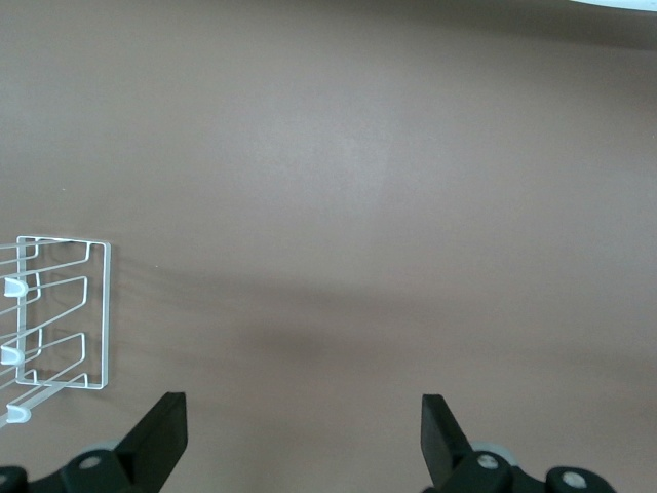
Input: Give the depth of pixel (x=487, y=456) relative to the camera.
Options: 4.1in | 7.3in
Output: 4.1in
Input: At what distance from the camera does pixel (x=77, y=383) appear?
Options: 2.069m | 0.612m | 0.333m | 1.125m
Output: 0.612m
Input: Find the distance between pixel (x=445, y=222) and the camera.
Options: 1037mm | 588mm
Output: 588mm
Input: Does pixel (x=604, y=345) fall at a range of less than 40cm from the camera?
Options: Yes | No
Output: No
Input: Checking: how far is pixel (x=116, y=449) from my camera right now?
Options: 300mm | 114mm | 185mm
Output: 114mm
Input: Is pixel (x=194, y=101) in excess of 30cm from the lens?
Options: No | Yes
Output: Yes
